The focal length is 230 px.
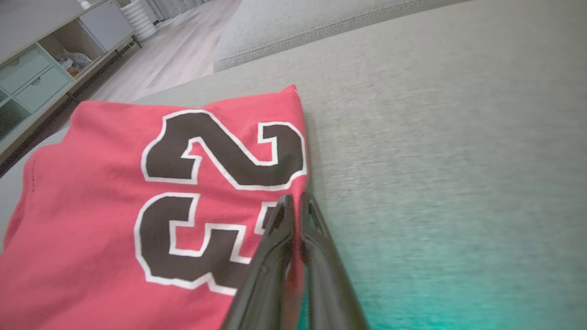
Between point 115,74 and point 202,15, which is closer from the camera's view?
point 115,74

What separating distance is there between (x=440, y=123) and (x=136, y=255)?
0.531 feet

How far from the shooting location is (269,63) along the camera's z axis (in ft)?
0.781

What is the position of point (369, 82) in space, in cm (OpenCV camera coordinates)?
(5.1, -6.9, 15.3)

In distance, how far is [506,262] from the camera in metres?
0.074

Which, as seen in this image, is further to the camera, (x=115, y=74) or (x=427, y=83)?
(x=115, y=74)

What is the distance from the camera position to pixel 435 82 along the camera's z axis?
0.134m

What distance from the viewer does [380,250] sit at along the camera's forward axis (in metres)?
0.088

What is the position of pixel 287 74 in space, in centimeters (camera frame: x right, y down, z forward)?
(-0.6, -9.8, 20.2)

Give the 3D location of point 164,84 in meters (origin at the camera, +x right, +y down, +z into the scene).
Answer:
(-0.844, -0.644, 1.452)

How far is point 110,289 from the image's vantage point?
10.0 cm

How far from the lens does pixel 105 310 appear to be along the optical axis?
9.5 cm

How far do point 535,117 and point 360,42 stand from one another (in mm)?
150

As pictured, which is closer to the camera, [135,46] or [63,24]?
[63,24]

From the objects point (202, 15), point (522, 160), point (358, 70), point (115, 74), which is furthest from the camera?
point (202, 15)

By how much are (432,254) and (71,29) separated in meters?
2.990

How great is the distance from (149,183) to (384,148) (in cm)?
12.0

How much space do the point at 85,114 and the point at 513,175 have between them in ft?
0.730

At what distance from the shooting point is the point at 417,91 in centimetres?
13.4

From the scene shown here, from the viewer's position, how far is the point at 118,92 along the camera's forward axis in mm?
1693

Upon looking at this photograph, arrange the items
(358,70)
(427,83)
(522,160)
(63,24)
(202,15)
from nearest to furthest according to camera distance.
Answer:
(522,160) < (427,83) < (358,70) < (63,24) < (202,15)

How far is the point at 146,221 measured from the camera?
0.106 m

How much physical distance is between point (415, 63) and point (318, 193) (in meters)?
0.120
